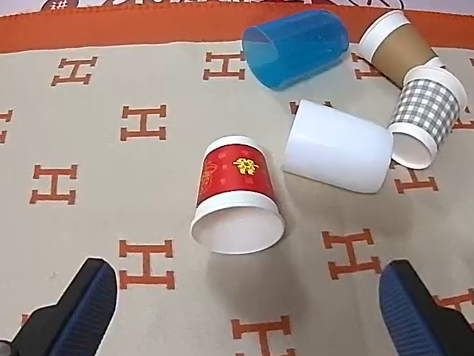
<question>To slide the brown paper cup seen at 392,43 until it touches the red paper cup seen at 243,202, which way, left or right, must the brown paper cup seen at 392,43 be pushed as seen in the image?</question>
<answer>left</answer>
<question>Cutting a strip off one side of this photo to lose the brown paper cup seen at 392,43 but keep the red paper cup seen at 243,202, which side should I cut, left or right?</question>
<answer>right</answer>
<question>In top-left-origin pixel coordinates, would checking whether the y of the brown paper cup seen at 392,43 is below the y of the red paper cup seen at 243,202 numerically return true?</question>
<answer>yes</answer>
